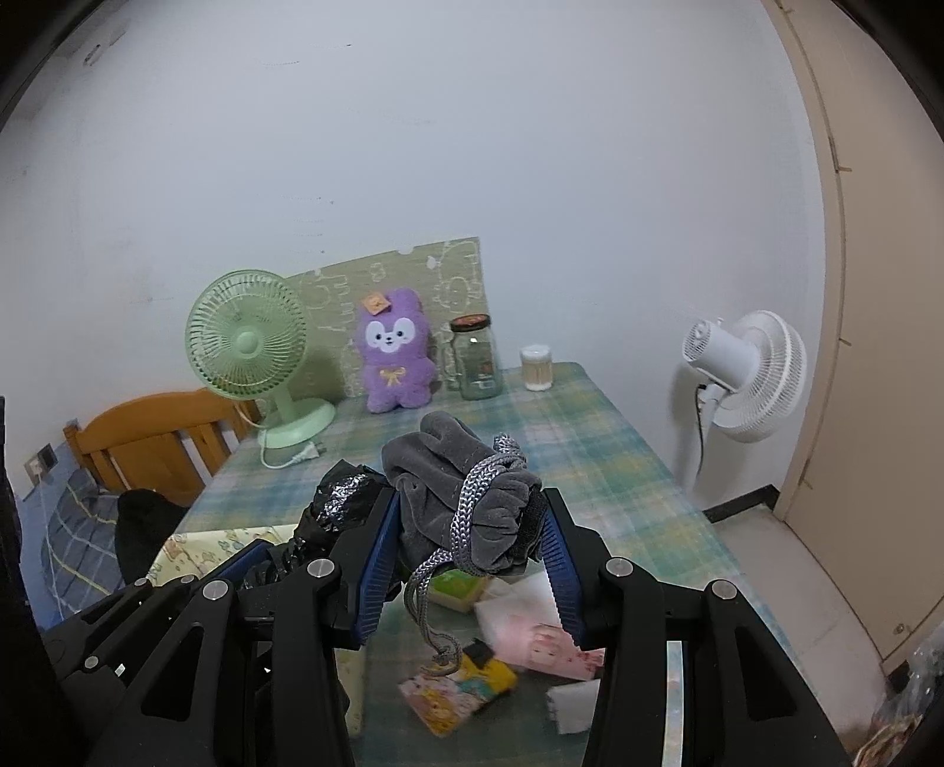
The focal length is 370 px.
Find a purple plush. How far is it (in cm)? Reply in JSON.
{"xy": [391, 339], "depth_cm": 62.3}
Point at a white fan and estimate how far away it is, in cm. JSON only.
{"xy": [755, 360], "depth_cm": 55.3}
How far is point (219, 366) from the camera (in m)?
0.474
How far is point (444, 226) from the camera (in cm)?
61.9
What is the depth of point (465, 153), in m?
0.556
